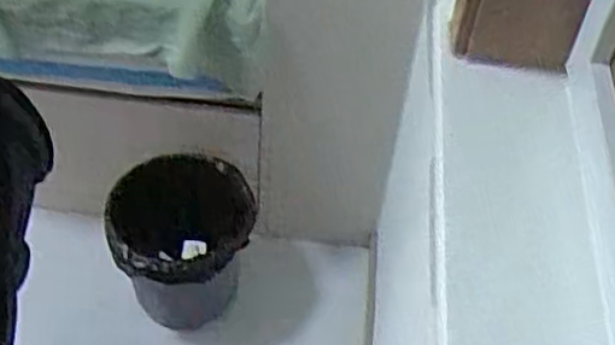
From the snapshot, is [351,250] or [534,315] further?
[351,250]

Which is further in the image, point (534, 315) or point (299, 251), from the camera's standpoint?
point (299, 251)

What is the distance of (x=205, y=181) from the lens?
1.488 m

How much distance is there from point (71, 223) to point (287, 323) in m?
0.477

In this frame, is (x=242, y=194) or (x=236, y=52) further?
(x=242, y=194)

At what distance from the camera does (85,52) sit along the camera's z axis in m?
1.366

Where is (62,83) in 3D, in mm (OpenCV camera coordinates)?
(-434, -157, 1451)

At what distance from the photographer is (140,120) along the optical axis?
1.528 metres

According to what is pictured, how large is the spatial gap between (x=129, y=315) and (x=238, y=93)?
510 millimetres

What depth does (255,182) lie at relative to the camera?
1559 millimetres

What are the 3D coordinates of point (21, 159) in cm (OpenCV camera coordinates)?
(-27.9, -1.3, 80.2)

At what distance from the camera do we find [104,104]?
58.36 inches

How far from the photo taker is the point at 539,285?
3.848 ft

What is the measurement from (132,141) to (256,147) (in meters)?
0.251

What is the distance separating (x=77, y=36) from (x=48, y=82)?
0.561 feet

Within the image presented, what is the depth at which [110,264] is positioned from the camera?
1.601 m

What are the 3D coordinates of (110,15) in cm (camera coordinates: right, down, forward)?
(-30.7, -24.5, 126.9)

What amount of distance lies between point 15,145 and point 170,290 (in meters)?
0.750

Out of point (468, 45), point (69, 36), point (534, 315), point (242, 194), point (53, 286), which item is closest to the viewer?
point (468, 45)

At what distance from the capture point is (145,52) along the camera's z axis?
1335 millimetres

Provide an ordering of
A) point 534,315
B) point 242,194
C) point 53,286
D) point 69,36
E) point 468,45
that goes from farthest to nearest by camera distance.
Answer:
point 53,286, point 242,194, point 69,36, point 534,315, point 468,45

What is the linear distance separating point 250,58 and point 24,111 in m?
0.645

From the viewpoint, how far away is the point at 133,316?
1608 millimetres
